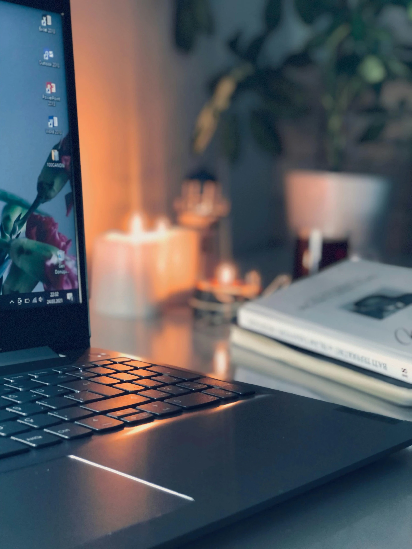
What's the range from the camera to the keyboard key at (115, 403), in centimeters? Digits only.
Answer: 49.3
